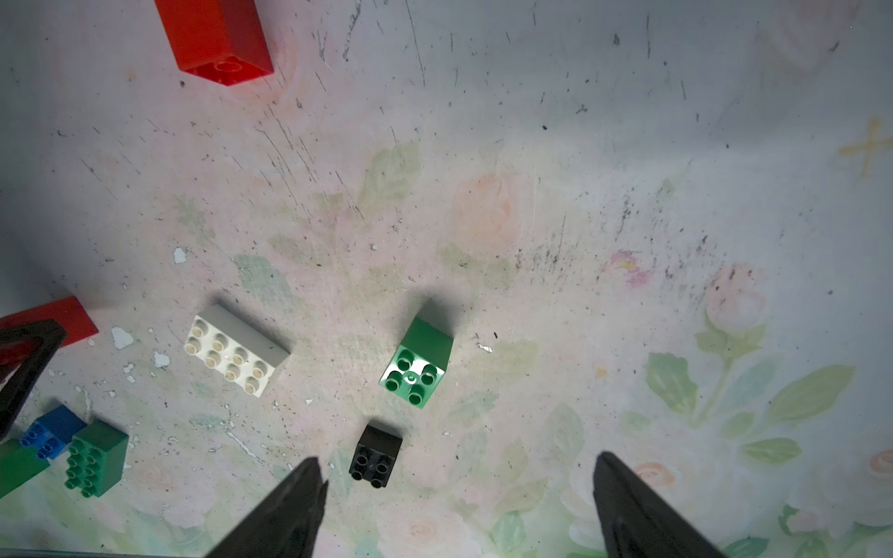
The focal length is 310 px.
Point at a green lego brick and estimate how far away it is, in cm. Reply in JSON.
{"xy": [97, 448], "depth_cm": 27.7}
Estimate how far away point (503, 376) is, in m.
0.226
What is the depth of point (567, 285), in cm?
20.1
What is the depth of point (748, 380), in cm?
20.5
